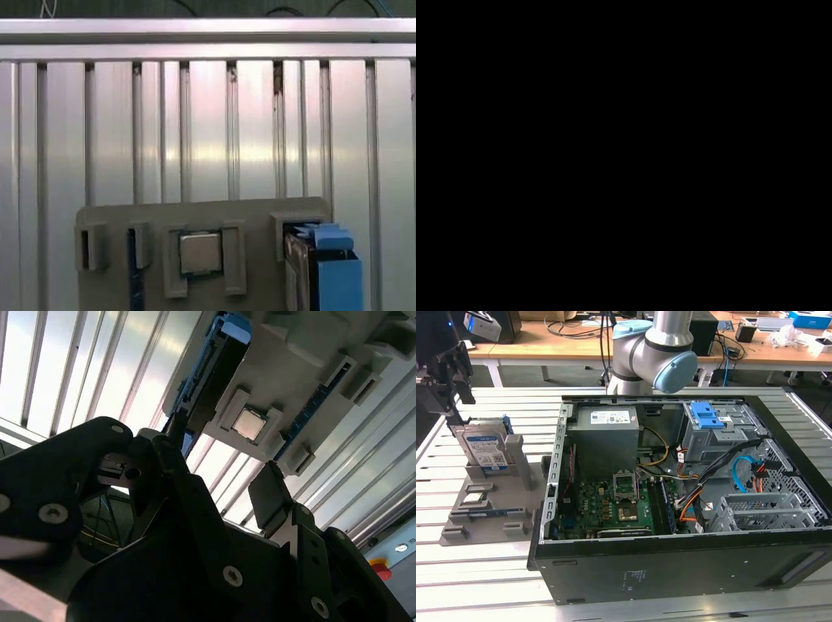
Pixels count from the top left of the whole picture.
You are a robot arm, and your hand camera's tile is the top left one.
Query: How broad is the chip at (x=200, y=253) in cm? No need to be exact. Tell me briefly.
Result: About 3 cm across.
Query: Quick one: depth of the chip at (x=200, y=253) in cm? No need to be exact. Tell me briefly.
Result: Around 32 cm.
